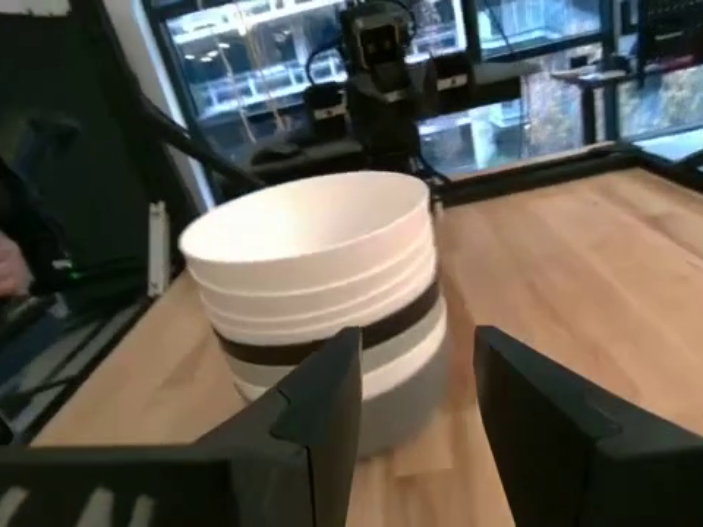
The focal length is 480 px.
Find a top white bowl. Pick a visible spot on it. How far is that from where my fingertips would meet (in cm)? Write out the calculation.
Where the fingertips would meet: pixel (425, 346), depth ≈ 10.9 cm
Top white bowl: pixel (309, 232), depth ≈ 37.2 cm
Ahead = object depth − fingertip depth = 37.2 − 10.9 = 26.3 cm
Right of the fingertips ≈ -6.5 cm
Down from the fingertips ≈ -4.4 cm
Distance = √(ahead² + right² + down²) = √(26.3² + (-6.5)² + (-4.4)²) = 27.4 cm
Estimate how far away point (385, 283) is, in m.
0.25
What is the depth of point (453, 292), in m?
0.50
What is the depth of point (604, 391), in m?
0.07
